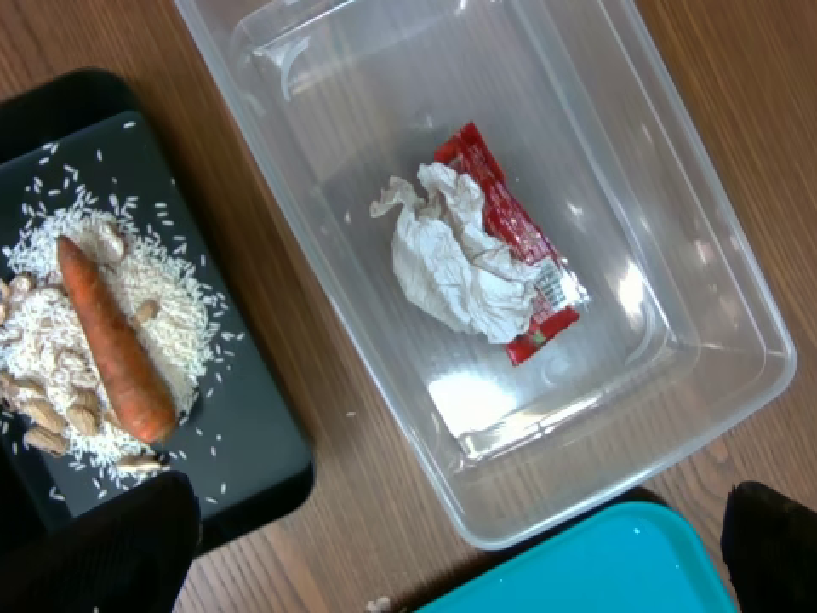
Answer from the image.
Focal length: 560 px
Q: Counting sideways only, which of the carrot or the red wrapper sits farther from the left side of the frame?
A: the red wrapper
Q: Right or left: which direction should I push the carrot to widen its gap from the photo's centre line?
A: left
